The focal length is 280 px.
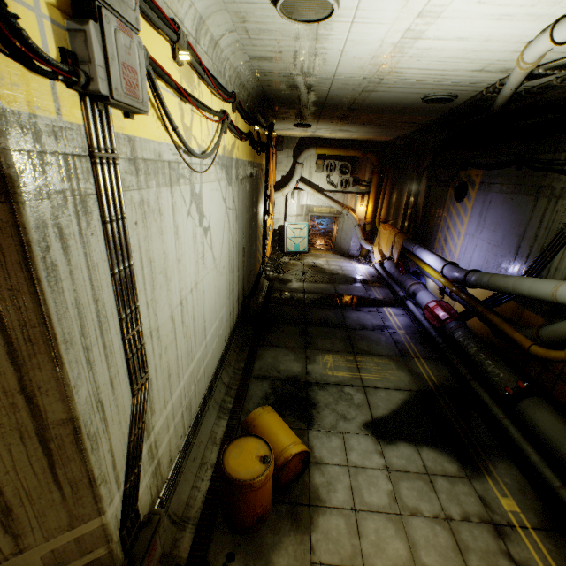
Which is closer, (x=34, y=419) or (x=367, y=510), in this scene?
(x=34, y=419)

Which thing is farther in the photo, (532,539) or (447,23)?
(532,539)

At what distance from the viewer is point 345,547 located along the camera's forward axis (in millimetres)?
4211

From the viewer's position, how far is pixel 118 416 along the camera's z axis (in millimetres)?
2748

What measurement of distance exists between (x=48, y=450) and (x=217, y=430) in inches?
163

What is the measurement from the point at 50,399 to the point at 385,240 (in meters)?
16.8

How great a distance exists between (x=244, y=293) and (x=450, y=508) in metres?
7.16

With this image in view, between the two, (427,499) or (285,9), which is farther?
(427,499)

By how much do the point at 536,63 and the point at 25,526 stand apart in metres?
8.13

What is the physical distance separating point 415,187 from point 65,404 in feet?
56.9

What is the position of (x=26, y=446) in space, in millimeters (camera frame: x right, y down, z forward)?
(-1897, 1205, 2090)

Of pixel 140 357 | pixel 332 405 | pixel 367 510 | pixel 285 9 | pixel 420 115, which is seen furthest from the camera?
pixel 420 115

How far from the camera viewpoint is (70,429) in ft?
7.28

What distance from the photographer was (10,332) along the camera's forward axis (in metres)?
1.81

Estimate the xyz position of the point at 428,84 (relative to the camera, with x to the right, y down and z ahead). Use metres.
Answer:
(3.29, -4.49, 6.40)

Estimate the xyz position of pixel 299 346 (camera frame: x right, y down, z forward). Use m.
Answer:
(0.52, 2.01, 9.02)

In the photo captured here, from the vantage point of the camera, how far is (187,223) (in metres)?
4.10

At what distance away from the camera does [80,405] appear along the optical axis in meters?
2.23

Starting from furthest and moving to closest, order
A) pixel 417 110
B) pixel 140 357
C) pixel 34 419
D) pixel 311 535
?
pixel 417 110
pixel 311 535
pixel 140 357
pixel 34 419

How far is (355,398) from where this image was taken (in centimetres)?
704

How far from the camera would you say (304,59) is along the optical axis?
17.8 ft

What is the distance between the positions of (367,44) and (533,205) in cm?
675

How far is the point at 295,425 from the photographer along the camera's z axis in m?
6.18
